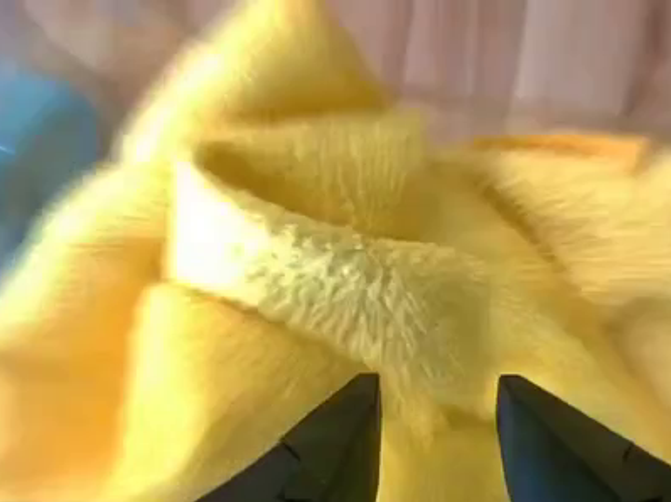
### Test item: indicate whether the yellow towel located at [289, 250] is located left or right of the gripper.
I'm going with left.

